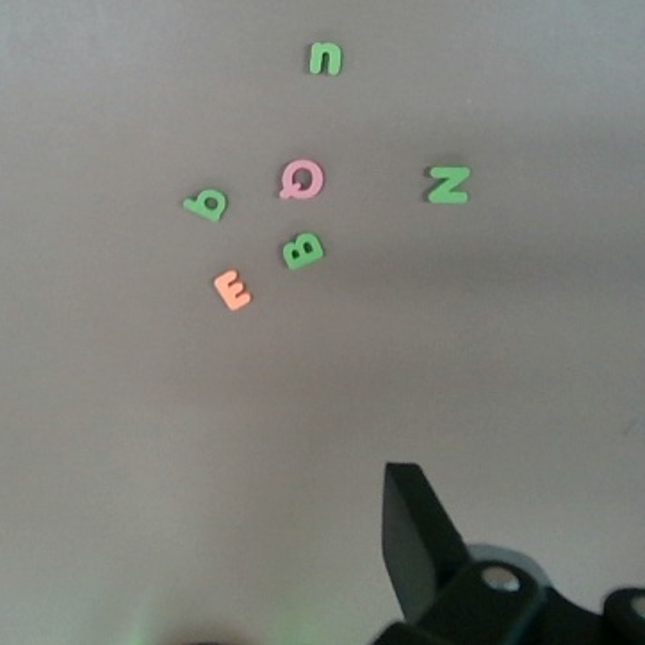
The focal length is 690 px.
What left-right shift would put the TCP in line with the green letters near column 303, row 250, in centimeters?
Right 7.8 cm.

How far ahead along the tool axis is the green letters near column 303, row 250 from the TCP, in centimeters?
42.5 cm.

